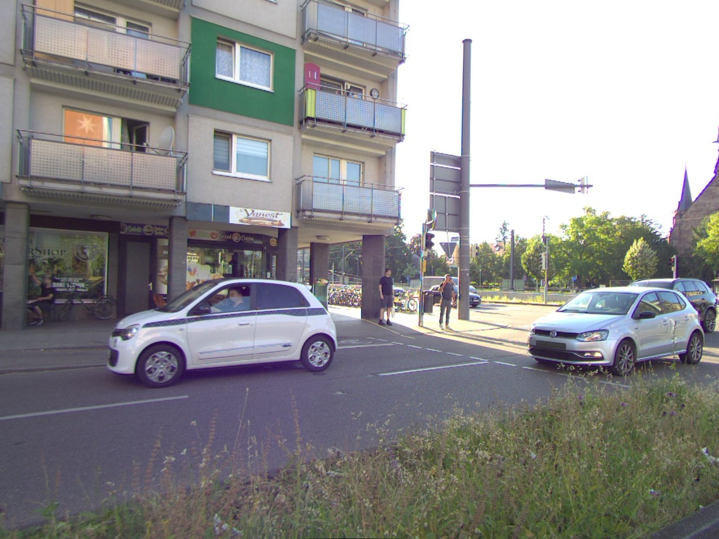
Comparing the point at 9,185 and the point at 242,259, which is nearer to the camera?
the point at 9,185

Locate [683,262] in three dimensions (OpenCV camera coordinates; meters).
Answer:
(57.90, -1.13, 79.84)

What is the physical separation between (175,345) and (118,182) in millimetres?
6782

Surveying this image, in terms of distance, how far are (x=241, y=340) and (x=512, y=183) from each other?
16948 mm

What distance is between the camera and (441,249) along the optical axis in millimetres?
18803

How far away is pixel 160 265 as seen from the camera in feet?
50.0

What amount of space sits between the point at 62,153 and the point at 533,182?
18656mm

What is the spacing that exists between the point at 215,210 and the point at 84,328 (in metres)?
4.63

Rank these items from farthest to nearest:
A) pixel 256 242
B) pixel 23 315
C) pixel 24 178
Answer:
pixel 256 242 → pixel 23 315 → pixel 24 178

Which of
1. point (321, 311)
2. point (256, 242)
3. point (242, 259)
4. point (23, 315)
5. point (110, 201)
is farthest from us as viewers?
point (242, 259)

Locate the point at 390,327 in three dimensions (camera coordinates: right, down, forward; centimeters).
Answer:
(101, 179, 1429)

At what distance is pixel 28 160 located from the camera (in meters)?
10.4

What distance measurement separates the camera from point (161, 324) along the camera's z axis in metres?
6.45

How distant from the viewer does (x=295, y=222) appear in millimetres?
14720

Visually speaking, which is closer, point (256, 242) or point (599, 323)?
point (599, 323)

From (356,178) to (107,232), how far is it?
8.31 meters

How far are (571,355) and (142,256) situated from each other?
13312mm

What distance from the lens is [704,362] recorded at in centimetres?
840

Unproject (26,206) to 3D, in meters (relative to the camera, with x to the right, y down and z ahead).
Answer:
(-9.30, -1.69, 12.24)

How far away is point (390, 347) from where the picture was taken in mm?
10021

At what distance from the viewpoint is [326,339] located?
7.65 meters

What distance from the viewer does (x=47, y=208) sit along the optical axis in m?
12.6

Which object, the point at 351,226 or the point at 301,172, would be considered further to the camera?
the point at 351,226
